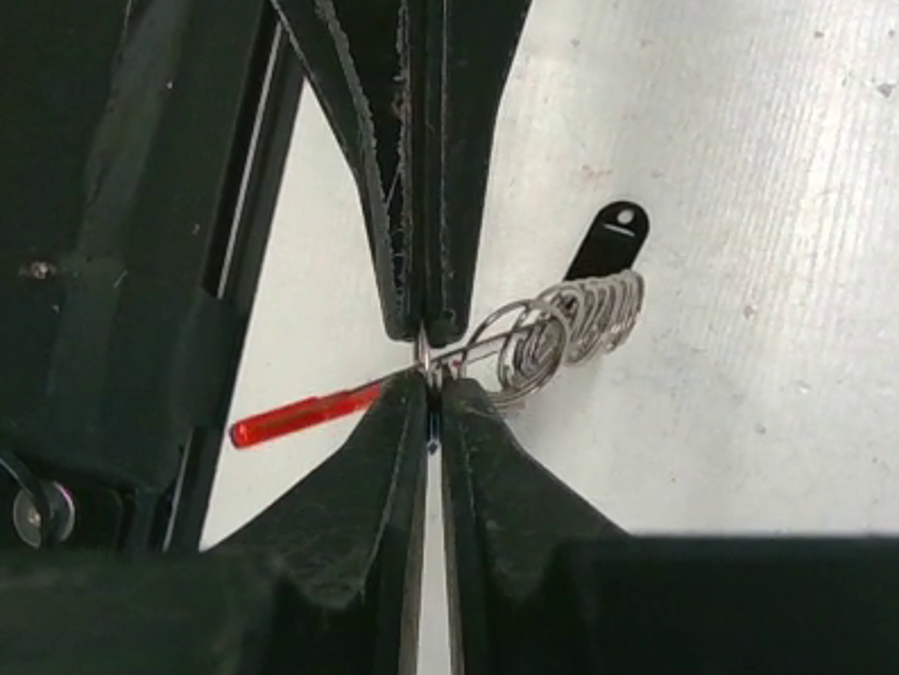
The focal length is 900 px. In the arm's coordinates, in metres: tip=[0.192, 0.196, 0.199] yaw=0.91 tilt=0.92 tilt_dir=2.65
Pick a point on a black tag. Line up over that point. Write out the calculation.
Black tag: at (610, 234)
Going straight down, the gripper lands at: (547, 348)
Error right in the image ≈ 0.024 m
Error up in the image ≈ 0.044 m
Image right, in the arm's axes = (cos(yaw), sin(yaw)) = (cos(0.91), sin(0.91)) = (0.614, 0.790)
Image up, in the arm's axes = (-sin(yaw), cos(yaw)) = (-0.790, 0.614)
Move = error right · image right + error up · image up = 0.024 · (0.614, 0.790) + 0.044 · (-0.790, 0.614) = (-0.020, 0.046) m
New position = tip + move = (0.192, 0.196) + (-0.020, 0.046) = (0.172, 0.242) m
Length of the move = √((-0.020)² + 0.046²) = 0.050 m
Lined up before moving (within 0.02 m)? 0.050 ≥ 0.02, so no
